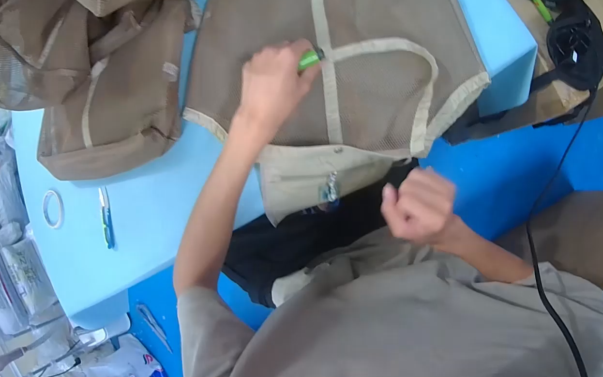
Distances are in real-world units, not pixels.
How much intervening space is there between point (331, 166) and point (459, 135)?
74.4 cm

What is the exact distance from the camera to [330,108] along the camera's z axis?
42.9 centimetres

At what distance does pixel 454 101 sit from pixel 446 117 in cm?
2.7

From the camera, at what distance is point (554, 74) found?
0.401 meters

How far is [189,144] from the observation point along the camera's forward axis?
1.564 feet

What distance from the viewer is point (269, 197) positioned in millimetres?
455

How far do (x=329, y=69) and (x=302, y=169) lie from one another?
0.515 feet

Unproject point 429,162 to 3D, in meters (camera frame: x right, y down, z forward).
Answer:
(0.532, -0.103, 1.152)

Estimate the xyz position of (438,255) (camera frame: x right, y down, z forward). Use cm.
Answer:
(26.8, 13.7, 53.3)

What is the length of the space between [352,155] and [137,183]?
0.386 metres

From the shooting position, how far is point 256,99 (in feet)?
1.166

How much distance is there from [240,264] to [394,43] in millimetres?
529

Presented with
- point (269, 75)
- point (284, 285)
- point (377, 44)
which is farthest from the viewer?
point (284, 285)

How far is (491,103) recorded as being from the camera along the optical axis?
0.622 meters

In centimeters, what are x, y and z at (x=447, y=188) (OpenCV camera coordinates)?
(18.1, 0.3, 33.7)

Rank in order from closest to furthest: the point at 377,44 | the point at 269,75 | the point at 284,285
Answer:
the point at 269,75
the point at 377,44
the point at 284,285

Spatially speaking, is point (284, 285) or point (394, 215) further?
point (284, 285)

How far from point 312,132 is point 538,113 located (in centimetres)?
51.7

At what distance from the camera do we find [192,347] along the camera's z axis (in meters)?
0.298

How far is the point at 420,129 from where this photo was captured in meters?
0.370

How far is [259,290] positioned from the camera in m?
0.616

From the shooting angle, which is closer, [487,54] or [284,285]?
[487,54]
